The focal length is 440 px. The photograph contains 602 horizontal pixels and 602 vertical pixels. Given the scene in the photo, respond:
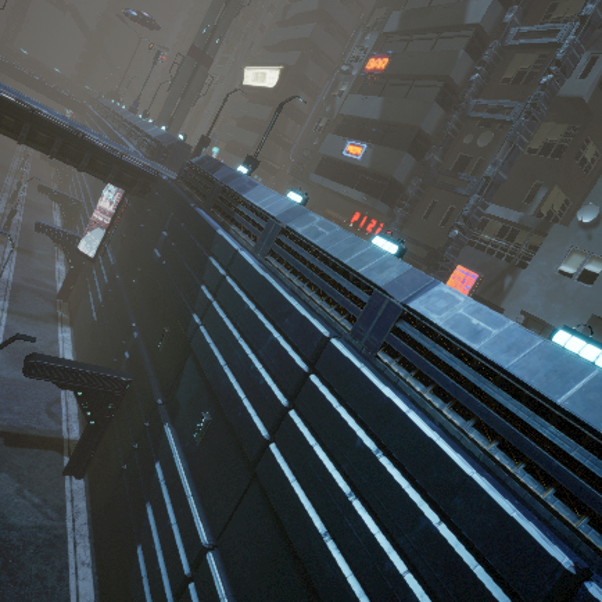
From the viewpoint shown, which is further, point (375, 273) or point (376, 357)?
point (375, 273)

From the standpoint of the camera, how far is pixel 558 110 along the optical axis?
74.3ft

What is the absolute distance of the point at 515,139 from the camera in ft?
66.2

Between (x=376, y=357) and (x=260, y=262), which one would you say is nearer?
(x=376, y=357)

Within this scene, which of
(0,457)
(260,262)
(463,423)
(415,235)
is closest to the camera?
(463,423)

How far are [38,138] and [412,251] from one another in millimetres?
19959

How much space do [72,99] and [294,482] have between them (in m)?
75.2

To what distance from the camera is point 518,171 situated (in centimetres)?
2364

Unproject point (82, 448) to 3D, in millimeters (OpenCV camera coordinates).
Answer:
(-8761, 6005, 18568)

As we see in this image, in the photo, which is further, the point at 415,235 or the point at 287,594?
the point at 415,235

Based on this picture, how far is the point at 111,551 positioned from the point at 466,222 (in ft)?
63.9

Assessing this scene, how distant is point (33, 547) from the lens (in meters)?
15.3

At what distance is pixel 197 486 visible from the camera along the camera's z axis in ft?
40.3

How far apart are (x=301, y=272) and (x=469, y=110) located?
1710 centimetres

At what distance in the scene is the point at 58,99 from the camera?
67.4m

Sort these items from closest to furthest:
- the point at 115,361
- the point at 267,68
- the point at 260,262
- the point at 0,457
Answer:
the point at 260,262 → the point at 0,457 → the point at 115,361 → the point at 267,68

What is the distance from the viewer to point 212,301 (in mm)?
14981

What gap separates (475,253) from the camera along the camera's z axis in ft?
73.4

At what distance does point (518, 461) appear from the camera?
20.9ft

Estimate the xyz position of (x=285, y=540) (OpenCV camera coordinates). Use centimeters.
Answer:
(-30, 490, 905)

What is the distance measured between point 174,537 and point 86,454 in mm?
8490

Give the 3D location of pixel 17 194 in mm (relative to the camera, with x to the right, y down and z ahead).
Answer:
(-28877, -10823, 47920)

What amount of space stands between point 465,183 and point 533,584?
22.5 meters
